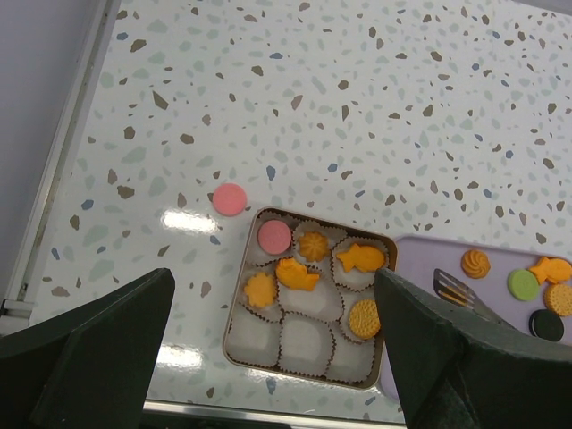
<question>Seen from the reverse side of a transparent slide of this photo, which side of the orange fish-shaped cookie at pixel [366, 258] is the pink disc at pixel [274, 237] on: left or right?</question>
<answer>Right</answer>
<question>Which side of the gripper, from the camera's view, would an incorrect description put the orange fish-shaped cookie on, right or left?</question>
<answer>Left</answer>
